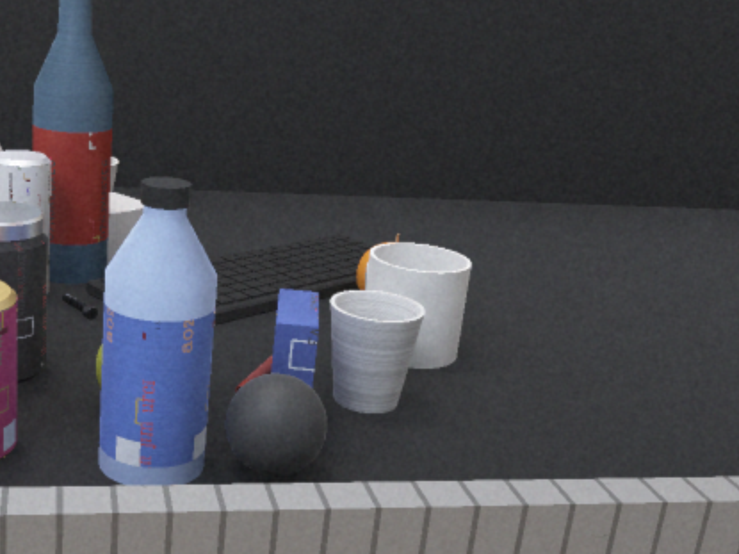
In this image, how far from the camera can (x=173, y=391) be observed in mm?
609

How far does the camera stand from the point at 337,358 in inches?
30.39

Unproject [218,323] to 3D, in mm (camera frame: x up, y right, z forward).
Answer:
(-42, -137, 912)

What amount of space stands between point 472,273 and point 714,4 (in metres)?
0.65

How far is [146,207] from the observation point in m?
0.60

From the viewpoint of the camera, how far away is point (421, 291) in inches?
33.59

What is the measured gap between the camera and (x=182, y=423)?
2.035 feet

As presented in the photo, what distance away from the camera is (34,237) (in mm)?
721

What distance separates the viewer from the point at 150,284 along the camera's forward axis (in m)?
0.59

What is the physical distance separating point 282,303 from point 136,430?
0.15 m

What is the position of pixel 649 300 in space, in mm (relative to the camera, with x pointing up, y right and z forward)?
(-26, 298, 1145)

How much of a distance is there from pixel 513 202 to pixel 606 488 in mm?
1130

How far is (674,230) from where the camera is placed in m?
1.48

